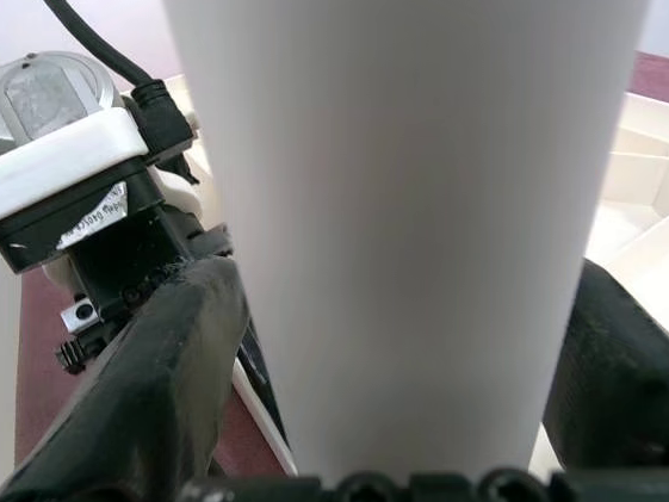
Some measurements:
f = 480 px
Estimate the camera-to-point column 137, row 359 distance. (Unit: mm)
64
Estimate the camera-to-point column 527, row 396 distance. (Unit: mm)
68
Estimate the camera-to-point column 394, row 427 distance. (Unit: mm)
68
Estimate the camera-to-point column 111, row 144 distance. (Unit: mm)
123
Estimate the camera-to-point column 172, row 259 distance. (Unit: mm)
143
